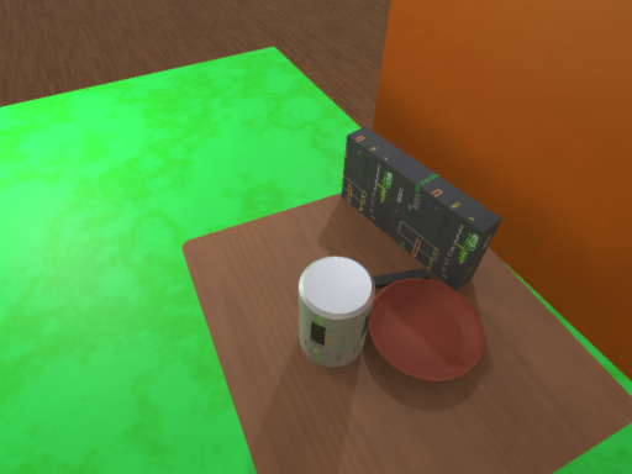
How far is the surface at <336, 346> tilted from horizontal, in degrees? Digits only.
90

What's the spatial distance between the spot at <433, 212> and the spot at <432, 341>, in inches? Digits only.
5.9

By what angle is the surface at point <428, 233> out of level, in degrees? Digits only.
90

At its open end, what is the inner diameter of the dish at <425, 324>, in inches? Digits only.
4.9

